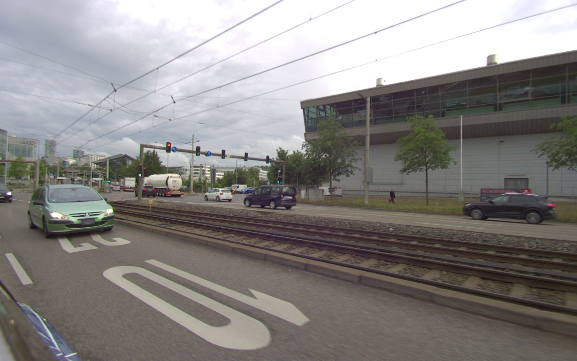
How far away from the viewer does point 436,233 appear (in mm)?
9751

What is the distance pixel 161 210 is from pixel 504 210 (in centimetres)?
2194

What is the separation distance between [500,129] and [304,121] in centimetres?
2747

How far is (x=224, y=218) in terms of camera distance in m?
16.1

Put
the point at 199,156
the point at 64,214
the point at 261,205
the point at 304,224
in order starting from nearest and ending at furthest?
the point at 64,214, the point at 304,224, the point at 261,205, the point at 199,156

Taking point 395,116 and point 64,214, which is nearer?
point 64,214

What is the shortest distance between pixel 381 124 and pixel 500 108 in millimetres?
14026

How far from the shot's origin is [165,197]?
43164 millimetres

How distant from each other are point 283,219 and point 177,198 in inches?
1270

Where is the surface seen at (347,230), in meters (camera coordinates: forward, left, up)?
(10.94, -2.32, -1.81)

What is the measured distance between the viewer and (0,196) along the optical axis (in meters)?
24.7

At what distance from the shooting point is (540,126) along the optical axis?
34.3 m

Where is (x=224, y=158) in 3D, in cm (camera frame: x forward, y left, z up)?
(3495, 688, 232)

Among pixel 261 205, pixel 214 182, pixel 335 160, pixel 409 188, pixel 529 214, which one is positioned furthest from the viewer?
pixel 214 182

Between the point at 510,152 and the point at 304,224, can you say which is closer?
the point at 304,224

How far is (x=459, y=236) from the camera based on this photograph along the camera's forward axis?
9237 mm

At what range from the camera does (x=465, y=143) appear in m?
40.5

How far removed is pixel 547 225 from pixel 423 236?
10.7 metres

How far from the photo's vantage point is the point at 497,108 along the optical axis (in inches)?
1378

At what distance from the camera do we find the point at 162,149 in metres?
30.0

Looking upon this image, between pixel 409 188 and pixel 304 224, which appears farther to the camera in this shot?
pixel 409 188

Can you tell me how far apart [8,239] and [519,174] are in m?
46.4

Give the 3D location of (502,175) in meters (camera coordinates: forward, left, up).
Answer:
(37.86, -27.51, 0.47)
